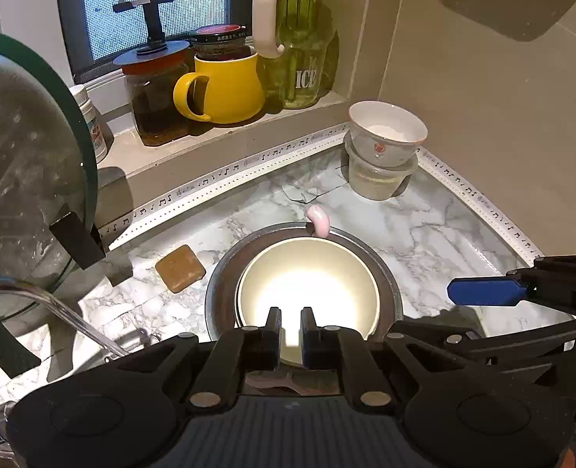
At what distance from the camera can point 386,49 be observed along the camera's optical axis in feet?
1.198

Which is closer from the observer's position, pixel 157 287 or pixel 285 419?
pixel 285 419

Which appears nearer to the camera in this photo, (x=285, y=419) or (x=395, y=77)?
(x=285, y=419)

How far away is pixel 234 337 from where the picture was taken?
95mm

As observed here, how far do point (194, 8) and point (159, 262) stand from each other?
0.323m

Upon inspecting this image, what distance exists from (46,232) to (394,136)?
446 mm

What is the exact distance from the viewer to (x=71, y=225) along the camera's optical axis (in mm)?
203

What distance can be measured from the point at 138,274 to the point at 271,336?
0.896 ft

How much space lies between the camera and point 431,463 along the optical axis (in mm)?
36

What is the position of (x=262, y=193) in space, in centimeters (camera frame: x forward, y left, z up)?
(39.9, 3.5, 5.6)

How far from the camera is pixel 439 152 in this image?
393 millimetres

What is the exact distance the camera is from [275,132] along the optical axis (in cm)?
35.8

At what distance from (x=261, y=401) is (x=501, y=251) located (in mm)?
432

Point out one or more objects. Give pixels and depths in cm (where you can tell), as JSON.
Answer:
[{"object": "smooth cream bowl", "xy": [309, 289]}, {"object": "marble-patterned table", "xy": [429, 234], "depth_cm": 38.6}, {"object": "round steel bowl", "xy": [216, 292]}]

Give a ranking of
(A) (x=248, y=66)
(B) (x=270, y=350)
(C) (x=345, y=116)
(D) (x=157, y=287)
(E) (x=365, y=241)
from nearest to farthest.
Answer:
(B) (x=270, y=350) < (A) (x=248, y=66) < (D) (x=157, y=287) < (E) (x=365, y=241) < (C) (x=345, y=116)

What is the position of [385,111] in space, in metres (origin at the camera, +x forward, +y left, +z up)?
(0.392, -0.143, 0.183)

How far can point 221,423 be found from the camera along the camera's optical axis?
0.050 meters

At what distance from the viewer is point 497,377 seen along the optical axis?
0.056 m
